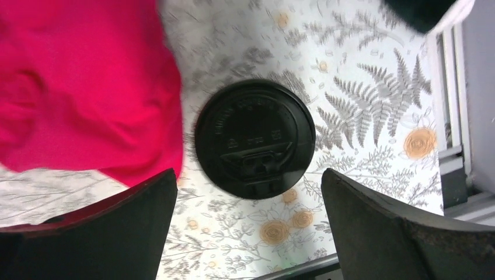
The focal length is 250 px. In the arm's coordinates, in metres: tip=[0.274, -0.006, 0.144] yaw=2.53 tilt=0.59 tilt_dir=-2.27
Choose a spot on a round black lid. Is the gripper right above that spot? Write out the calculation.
Round black lid: at (255, 134)
Spot straight below the gripper: (246, 157)
Offset right in the image: about 0.007 m
Offset up in the image: about 0.017 m
Image right, in the arm's axes = (cos(yaw), sin(yaw)) = (cos(2.53), sin(2.53)) = (-0.819, 0.574)
Image up, in the arm's axes = (-sin(yaw), cos(yaw)) = (-0.574, -0.819)
Move = offset right * image right + offset up * image up = 0.007 * (-0.819, 0.574) + 0.017 * (-0.574, -0.819) = (-0.015, -0.010) m
Target = tip + move = (0.274, -0.006) + (-0.015, -0.010) = (0.259, -0.016) m
Distance to move = sqrt((-0.015)^2 + (-0.010)^2) = 0.018 m
Lined up (within 0.02 m)? 0.018 < 0.02, so yes
